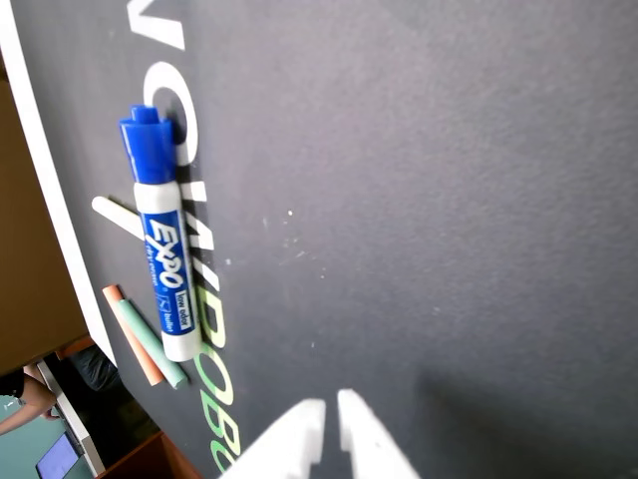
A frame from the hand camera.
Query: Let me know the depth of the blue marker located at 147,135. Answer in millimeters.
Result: It's 128 millimeters away.
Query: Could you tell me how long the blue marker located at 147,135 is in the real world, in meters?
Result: I'd put the blue marker located at 147,135 at 0.118 meters.
